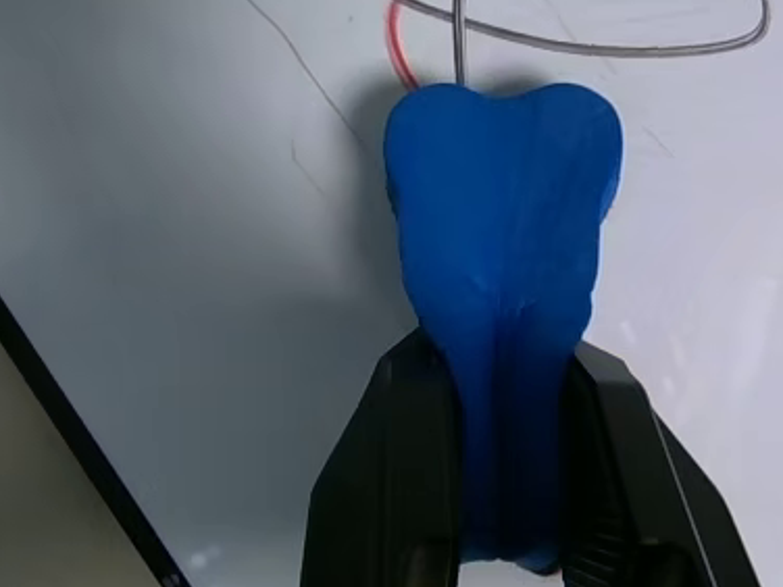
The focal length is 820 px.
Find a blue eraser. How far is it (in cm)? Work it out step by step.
Location: (502, 213)
Opposite edges: (503, 96), (503, 556)
Span in the image = 556 - 96 = 460 px
Physical span ≈ 7.2 cm
Distance from the camera = focal length · physical span / span in the image = 820 · 7.2 / 460 = 12.8 cm
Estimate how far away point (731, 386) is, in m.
0.158
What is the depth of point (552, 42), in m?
0.153
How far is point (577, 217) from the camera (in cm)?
12.8
